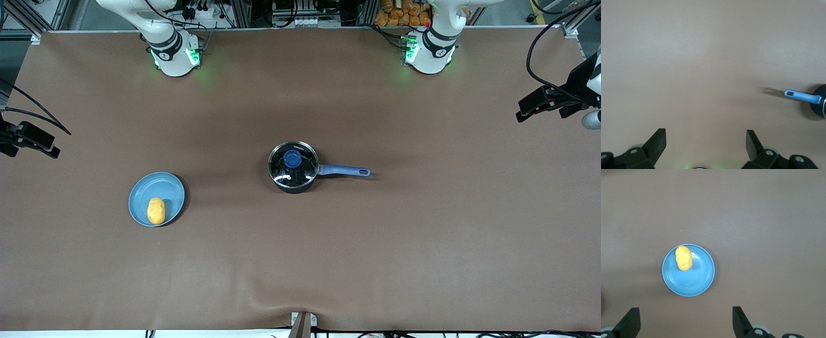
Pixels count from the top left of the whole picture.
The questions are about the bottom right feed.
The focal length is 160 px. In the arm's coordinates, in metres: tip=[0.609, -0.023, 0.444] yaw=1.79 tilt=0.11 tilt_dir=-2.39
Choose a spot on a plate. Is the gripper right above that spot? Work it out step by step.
Plate: at (695, 280)
Going straight down, the gripper lands at: (699, 265)
Offset right in the picture ≈ -0.015 m
Offset up in the picture ≈ -0.058 m
Picture right, in the arm's axes = (cos(yaw), sin(yaw)) = (cos(1.79), sin(1.79)) = (-0.217, 0.976)
Picture up, in the arm's axes = (-sin(yaw), cos(yaw)) = (-0.976, -0.217)
Move = offset right × picture right + offset up × picture up = -0.015 × (-0.217, 0.976) + (-0.058) × (-0.976, -0.217) = (0.060, -0.002) m
New position = tip + move = (0.609, -0.023) + (0.060, -0.002) = (0.669, -0.025) m
Length of the move = √(0.060² + (-0.002)²) = 0.060 m
Lined up (within 0.02 m)? 0.060 ≥ 0.02, so no
